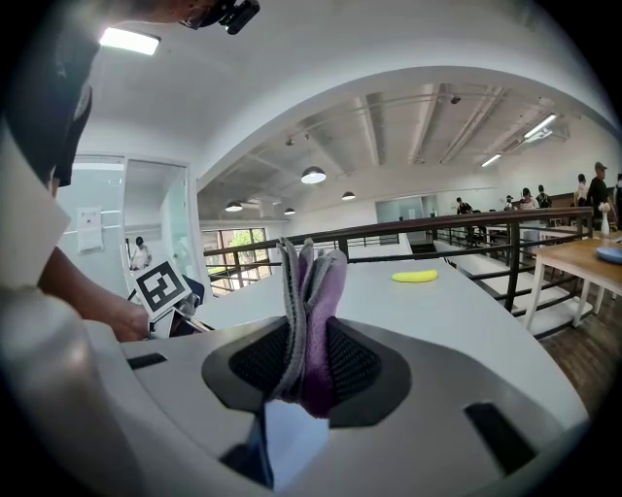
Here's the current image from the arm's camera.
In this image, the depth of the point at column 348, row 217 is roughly 673.6 cm.
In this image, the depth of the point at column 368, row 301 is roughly 43.3 cm.
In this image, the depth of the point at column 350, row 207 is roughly 663.5 cm.
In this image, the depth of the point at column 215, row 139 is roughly 166.6 cm.
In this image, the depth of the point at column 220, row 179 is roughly 438.4 cm.
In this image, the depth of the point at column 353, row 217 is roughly 664.7 cm.
